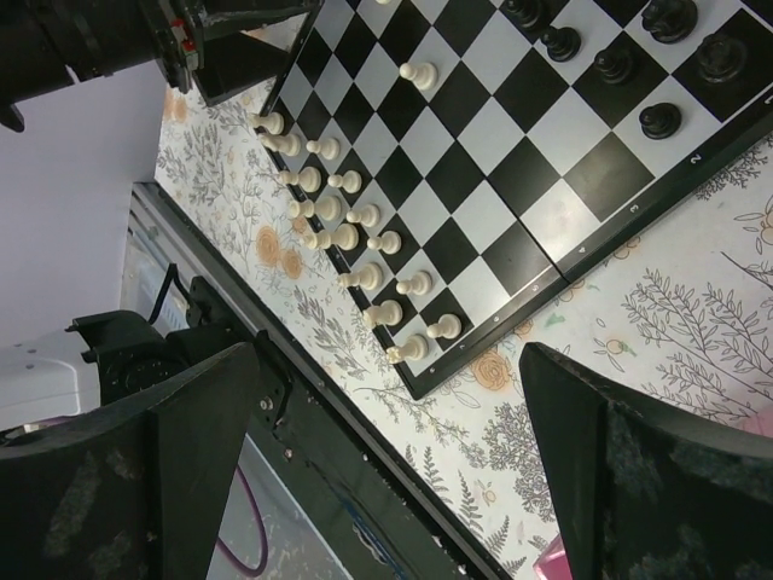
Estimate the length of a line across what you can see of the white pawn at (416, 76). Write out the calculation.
Real size ≈ 2.2 cm
Edges: (401, 76), (436, 76)
Size in the image = 436 − 401 = 35 px
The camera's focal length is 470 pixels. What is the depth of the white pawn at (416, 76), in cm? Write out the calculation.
Depth = focal length × real size ÷ size in the image = 470 × 2.2 ÷ 35 = 29.5 cm
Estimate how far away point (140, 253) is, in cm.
67.1
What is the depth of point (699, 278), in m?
0.224
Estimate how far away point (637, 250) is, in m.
0.241
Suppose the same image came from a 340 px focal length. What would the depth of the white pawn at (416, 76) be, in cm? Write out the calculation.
Depth = focal length × real size ÷ size in the image = 340 × 2.2 ÷ 35 = 21.4 cm
